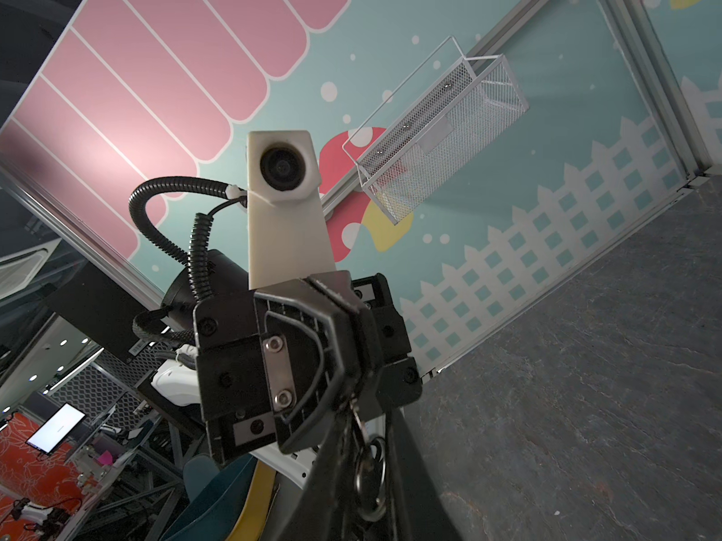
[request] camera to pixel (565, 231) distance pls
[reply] I'd say 24.8 inches.
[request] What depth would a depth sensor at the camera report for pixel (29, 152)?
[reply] 24.1 inches, roughly.
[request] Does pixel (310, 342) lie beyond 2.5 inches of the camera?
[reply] yes
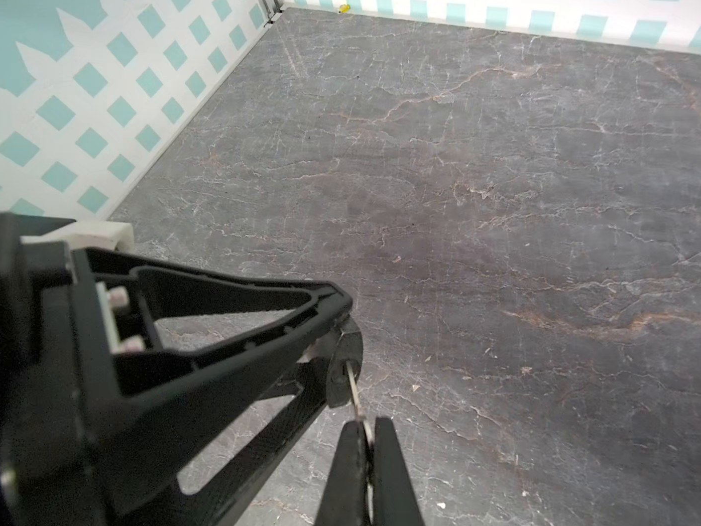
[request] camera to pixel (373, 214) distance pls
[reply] I'd say 14.1 inches.
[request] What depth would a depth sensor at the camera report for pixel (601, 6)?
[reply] 14.8 inches, roughly.
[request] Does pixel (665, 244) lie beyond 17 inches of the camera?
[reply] no
